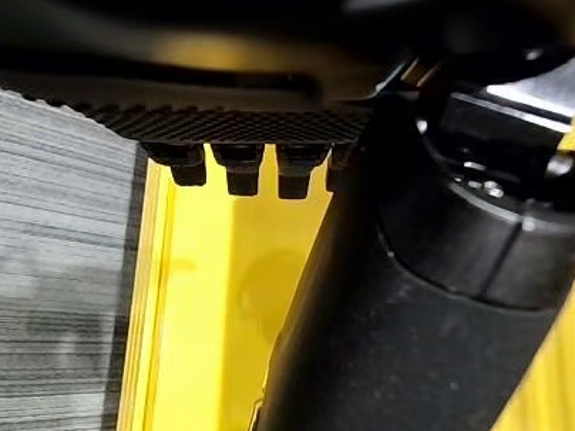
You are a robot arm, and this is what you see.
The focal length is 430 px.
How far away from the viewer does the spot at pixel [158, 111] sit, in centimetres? Roughly 7.0 cm.
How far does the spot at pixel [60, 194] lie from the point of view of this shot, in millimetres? Roughly 563 mm.
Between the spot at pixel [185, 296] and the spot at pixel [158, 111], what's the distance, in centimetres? Roughly 41.2 cm.
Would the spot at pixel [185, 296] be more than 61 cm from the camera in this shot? No.
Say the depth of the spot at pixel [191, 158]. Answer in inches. Roughly 5.1 in.
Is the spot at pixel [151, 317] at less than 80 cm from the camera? Yes.
